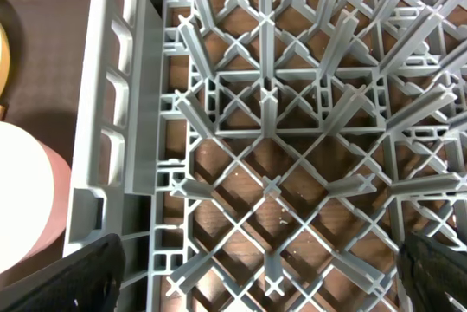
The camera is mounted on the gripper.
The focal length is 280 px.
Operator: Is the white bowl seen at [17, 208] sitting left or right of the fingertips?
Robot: left
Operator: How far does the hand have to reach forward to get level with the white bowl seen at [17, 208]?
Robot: 9 centimetres
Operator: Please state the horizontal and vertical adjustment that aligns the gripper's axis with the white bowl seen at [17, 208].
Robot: left: 17 centimetres / down: 5 centimetres
